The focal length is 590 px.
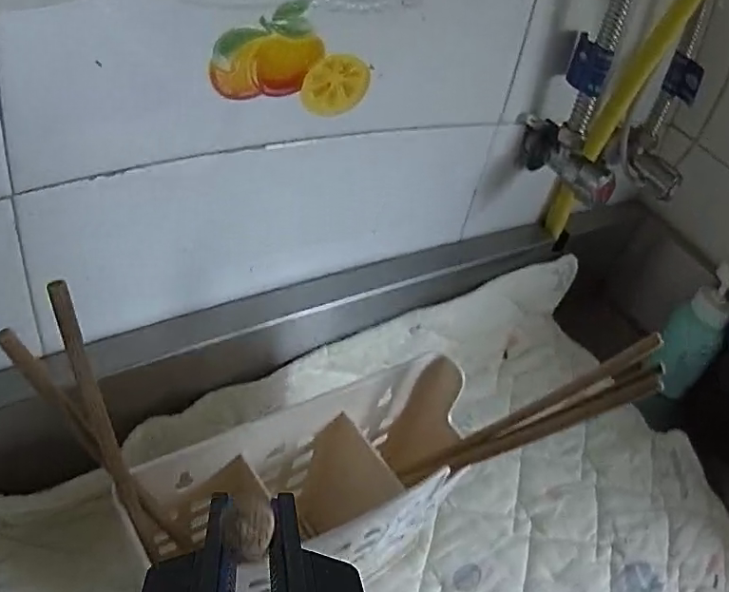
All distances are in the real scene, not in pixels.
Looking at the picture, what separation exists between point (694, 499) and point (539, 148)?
1.142 ft

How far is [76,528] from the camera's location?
0.33m

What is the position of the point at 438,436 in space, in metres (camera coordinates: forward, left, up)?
(0.338, -0.045, -0.082)

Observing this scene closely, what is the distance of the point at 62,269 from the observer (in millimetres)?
275

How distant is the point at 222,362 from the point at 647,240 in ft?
1.74

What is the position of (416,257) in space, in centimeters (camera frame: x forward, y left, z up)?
(45.3, -4.1, 3.0)

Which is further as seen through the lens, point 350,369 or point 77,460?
point 350,369

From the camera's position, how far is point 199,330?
0.35 m

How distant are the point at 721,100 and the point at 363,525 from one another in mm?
596

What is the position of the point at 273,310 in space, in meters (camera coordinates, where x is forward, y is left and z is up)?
(0.374, 0.059, -0.009)

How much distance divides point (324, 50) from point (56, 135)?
143 millimetres

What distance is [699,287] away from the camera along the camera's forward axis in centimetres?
60.1

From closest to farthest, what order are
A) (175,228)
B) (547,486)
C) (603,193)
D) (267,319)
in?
1. (175,228)
2. (267,319)
3. (603,193)
4. (547,486)

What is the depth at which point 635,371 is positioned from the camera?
26.4cm

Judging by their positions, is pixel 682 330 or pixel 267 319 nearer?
pixel 267 319

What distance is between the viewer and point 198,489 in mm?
260

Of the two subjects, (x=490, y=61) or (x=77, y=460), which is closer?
(x=77, y=460)

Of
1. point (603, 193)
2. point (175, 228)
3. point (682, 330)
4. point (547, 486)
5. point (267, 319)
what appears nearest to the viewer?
point (175, 228)

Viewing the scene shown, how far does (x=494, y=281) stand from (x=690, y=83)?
0.27 meters

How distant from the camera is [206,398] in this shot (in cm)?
36.4

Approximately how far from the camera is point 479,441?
309 millimetres

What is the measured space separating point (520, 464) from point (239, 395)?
24.5 centimetres

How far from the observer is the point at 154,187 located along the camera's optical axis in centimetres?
28.2
